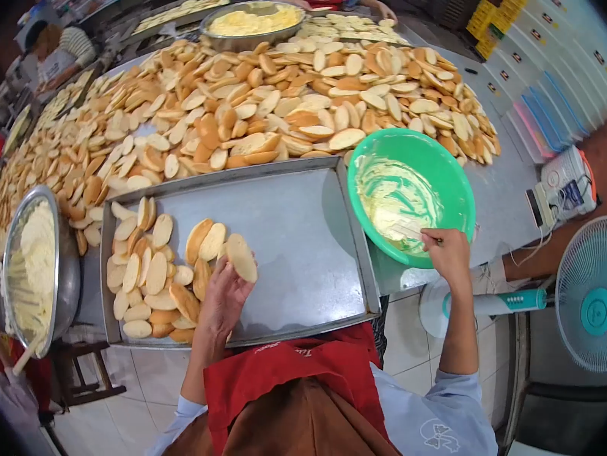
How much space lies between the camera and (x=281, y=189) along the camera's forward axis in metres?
0.534

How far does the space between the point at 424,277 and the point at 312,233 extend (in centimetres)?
28.9

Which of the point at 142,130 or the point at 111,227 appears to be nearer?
the point at 111,227

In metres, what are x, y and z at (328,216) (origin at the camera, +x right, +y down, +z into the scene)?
(0.056, -0.026, 0.522)

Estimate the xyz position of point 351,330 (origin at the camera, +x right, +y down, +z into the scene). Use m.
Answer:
(0.104, 0.222, 0.465)

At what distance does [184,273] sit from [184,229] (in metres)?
0.109

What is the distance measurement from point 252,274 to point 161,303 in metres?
0.215

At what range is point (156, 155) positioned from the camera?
48.9cm

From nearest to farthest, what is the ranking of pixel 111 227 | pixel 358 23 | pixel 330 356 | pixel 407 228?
pixel 330 356 → pixel 407 228 → pixel 111 227 → pixel 358 23

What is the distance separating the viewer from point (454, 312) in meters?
0.301

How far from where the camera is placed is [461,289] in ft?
0.953

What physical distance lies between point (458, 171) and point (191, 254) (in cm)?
64.9

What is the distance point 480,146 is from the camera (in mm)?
570

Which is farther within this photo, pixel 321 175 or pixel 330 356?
pixel 321 175

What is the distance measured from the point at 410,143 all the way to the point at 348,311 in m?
0.408

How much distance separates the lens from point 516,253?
814 mm

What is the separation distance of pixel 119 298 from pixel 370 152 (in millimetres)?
656

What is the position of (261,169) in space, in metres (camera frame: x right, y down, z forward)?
(-0.092, -0.128, 0.495)

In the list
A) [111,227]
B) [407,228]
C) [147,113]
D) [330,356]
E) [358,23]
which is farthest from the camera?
[358,23]

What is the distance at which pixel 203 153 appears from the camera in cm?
49.7

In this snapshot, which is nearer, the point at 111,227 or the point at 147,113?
the point at 111,227

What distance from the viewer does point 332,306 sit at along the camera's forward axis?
0.470m

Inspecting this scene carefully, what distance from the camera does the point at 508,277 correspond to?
1.111 metres
